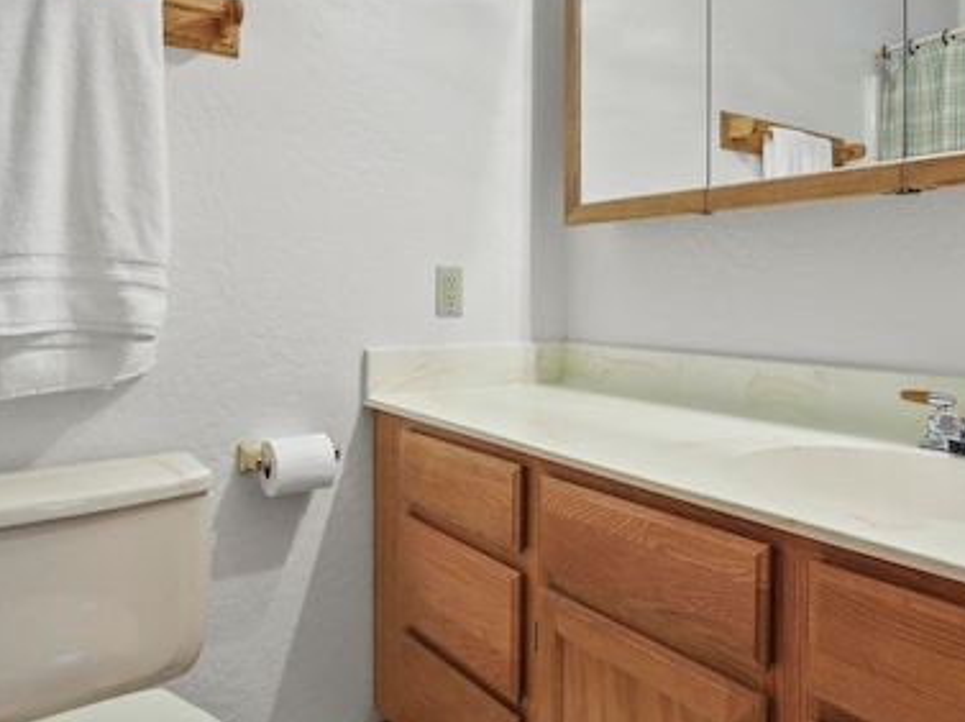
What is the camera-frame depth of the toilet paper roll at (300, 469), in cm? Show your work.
Edges: (261, 465), (340, 465)
True size parallel to the image plane ≈ 14.9 cm
Apparent size = 340 − 261 = 79 px
Focal length ≈ 760 px
Distance = focal length × true size / apparent size = 760 × 14.9 / 79 = 143.3 cm
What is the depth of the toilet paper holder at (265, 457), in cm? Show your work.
Edges: (234, 461), (340, 451)
True size parallel to the image plane ≈ 20.4 cm
Apparent size = √((340 − 234)² + (461 − 451)²) = 106 px
Distance = focal length × true size / apparent size = 760 × 20.4 / 106 = 146.3 cm
